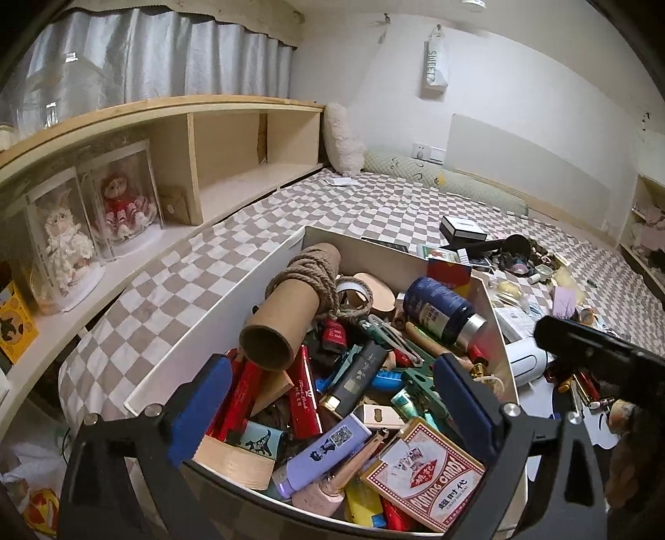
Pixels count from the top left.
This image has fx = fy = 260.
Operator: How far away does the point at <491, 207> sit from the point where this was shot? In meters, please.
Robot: 0.982 m
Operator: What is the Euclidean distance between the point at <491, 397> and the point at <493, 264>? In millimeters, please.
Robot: 593 mm
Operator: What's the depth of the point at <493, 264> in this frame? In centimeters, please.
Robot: 54.1 cm
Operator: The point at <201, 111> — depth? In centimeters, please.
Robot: 37.0 cm
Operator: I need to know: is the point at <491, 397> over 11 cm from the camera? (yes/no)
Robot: no
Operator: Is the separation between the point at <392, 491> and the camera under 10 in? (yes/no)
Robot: yes
